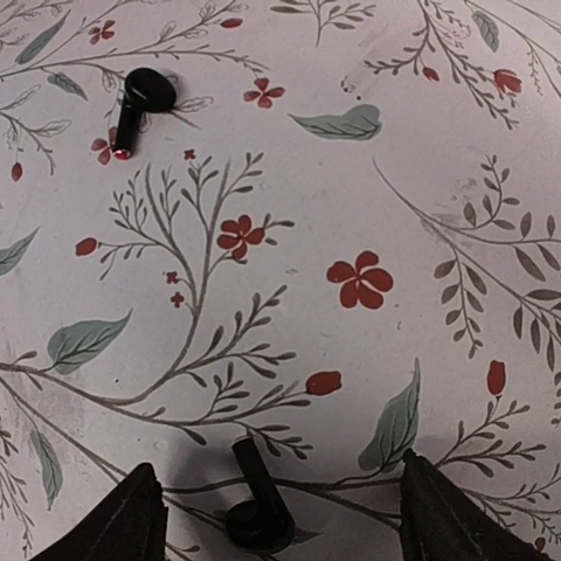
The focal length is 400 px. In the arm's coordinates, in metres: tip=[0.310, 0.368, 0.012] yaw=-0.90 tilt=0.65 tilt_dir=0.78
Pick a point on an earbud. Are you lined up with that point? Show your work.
Earbud: pixel (260, 526)
Where the gripper would land, going straight down: (281, 482)
Error right in the picture ≈ -0.005 m
Error up in the picture ≈ -0.011 m
Picture right, in the arm's axes = (cos(yaw), sin(yaw)) = (cos(-0.90), sin(-0.90)) = (0.622, -0.783)
Picture up, in the arm's axes = (-sin(yaw), cos(yaw)) = (0.783, 0.622)
Move = error right × picture right + error up × picture up = -0.005 × (0.622, -0.783) + (-0.011) × (0.783, 0.622) = (-0.012, -0.003) m
Goal = tip + move = (0.310, 0.368) + (-0.012, -0.003) = (0.298, 0.365) m
Distance to move = √((-0.012)² + (-0.003)²) = 0.012 m
Lined up (within 0.02 m)? 0.012 < 0.02, so yes
